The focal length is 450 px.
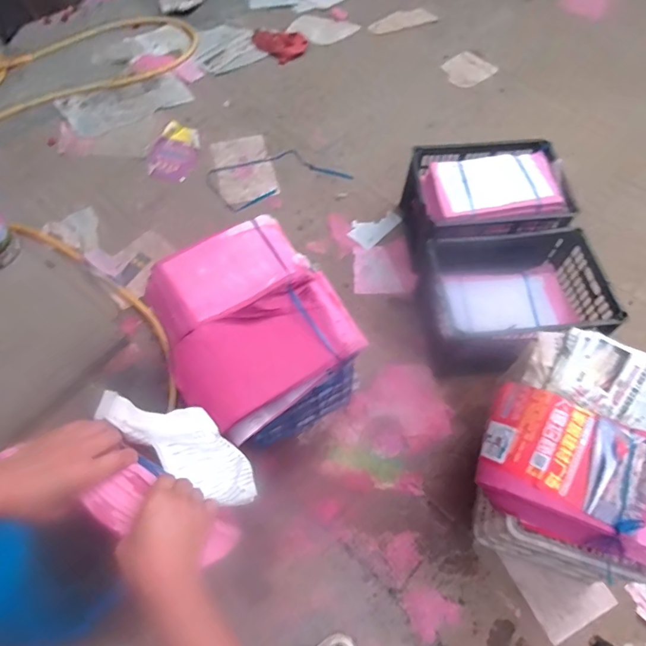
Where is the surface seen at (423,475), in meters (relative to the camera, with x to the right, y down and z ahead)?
(0.278, 0.424, 1.242)

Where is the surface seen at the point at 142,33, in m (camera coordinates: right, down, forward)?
(-0.877, -1.403, 2.166)

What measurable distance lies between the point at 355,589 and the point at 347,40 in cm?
230.8

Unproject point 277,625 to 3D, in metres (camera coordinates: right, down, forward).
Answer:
(-0.108, 0.717, 1.059)

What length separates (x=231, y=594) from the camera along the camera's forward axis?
42.79 inches

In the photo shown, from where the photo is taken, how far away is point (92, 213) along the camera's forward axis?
5.572ft

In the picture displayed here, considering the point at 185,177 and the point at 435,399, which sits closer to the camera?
the point at 435,399

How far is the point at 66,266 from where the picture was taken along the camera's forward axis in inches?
61.22

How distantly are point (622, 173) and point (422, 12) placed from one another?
1.352 metres

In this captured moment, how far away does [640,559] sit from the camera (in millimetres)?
857

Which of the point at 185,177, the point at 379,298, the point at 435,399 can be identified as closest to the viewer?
the point at 435,399

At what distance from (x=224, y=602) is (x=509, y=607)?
0.696 meters

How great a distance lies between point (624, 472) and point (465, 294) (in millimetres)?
598

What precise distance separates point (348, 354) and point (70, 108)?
5.914 ft

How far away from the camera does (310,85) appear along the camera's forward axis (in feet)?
6.566

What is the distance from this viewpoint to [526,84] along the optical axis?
1999 mm

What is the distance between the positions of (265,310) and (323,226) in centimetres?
73.8

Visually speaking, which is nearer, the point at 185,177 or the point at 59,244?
the point at 59,244

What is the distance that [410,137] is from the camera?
1810mm

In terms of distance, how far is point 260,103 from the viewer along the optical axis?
6.449 ft

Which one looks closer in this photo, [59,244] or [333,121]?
[59,244]

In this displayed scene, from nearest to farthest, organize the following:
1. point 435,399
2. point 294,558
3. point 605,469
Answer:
point 605,469, point 294,558, point 435,399

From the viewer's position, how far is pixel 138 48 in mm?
2176
